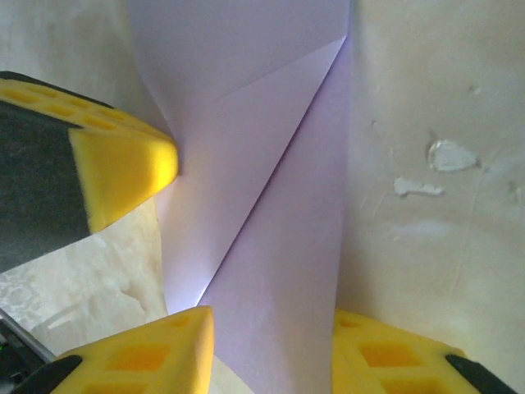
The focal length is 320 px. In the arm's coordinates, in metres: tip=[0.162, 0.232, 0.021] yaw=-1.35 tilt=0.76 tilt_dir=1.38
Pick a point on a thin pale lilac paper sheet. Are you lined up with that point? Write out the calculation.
Thin pale lilac paper sheet: pixel (271, 295)
Where the gripper would land if lowered vertically: (290, 306)
Gap right in the picture ≈ -0.008 m
Gap up in the picture ≈ 0.001 m
Picture right, in the arm's axes = (cos(yaw), sin(yaw)) = (cos(-1.35), sin(-1.35)) = (0.219, -0.976)
Picture up, in the arm's axes = (-sin(yaw), cos(yaw)) = (0.976, 0.219)
Move = gap right × picture right + gap up × picture up = -0.008 × (0.219, -0.976) + 0.001 × (0.976, 0.219) = (-0.001, 0.008) m
Target = tip + move = (0.162, 0.232) + (-0.001, 0.008) = (0.161, 0.240) m
Distance to move = √((-0.001)² + 0.008²) = 0.008 m
Lined up (within 0.02 m)? 0.008 < 0.02, so yes
